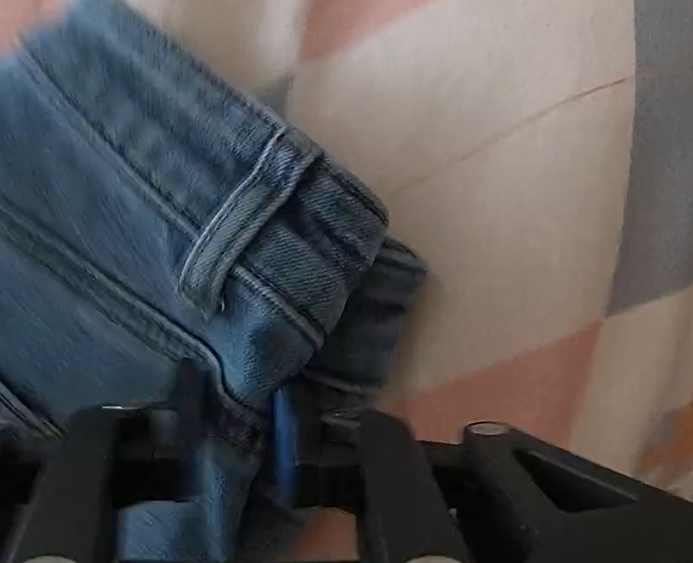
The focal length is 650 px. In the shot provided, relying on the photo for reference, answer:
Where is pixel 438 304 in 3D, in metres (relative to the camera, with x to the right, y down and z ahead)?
(0.027, 0.007, 0.188)

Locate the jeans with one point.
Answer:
(75, 238)

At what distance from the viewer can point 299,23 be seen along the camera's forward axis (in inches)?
9.06

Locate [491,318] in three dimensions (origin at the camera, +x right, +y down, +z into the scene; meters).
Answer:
(0.042, 0.011, 0.185)

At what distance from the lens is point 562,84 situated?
0.198m

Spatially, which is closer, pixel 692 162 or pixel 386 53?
pixel 692 162

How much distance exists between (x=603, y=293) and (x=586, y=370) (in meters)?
0.023

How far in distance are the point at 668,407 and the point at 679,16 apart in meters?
0.130

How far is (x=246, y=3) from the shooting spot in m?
0.237

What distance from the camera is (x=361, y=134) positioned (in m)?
0.212

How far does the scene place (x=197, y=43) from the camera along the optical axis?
0.234 metres

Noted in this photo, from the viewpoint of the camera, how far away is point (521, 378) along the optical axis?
0.180 m

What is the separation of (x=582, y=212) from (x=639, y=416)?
63mm

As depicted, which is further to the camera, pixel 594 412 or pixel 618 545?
pixel 594 412

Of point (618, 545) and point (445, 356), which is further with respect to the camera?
point (445, 356)

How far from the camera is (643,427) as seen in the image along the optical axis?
176 mm

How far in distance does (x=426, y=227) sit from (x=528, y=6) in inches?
3.64

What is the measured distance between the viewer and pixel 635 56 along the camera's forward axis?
0.631 ft
